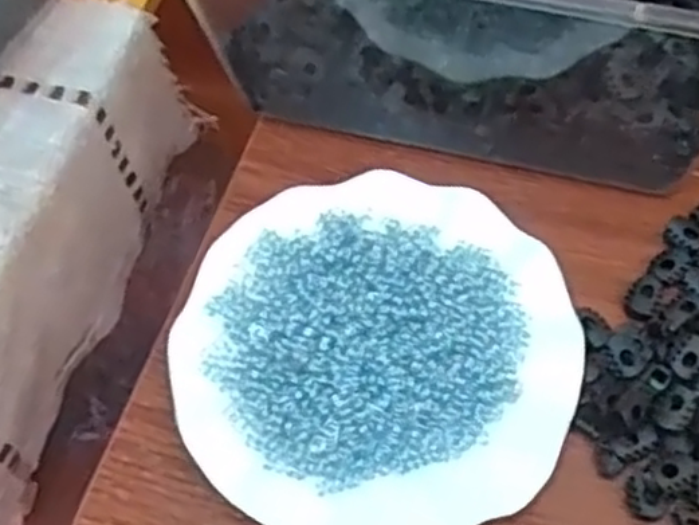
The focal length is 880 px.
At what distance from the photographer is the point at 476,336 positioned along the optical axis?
1.345 feet

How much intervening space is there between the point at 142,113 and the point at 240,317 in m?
0.252

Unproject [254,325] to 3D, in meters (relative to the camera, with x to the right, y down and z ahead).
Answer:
(-0.045, 0.030, 0.423)

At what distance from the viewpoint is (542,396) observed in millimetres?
393

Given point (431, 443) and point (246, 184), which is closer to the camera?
point (431, 443)

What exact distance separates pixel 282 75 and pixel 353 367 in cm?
16.3

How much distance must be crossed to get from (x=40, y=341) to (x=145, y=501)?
188 mm

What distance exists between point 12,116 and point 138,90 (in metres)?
0.090

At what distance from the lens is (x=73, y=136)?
1.793 ft

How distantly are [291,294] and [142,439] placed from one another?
0.097 m

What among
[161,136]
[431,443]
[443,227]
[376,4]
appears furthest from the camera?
[161,136]

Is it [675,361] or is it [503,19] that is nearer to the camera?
[675,361]

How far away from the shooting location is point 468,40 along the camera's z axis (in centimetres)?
49.6

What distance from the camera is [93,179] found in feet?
1.886

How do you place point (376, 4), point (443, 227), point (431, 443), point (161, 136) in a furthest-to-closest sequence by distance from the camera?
point (161, 136), point (376, 4), point (443, 227), point (431, 443)

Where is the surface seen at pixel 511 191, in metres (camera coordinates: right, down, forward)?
(0.088, -0.038, 0.474)

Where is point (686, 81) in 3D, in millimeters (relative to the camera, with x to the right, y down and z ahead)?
(169, -91, 434)

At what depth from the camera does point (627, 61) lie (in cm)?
42.8

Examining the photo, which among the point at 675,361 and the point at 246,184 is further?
the point at 246,184

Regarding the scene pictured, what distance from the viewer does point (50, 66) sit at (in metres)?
0.575

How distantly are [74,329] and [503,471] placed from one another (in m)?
0.331

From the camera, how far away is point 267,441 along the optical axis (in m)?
0.397

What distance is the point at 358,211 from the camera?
45.0 cm
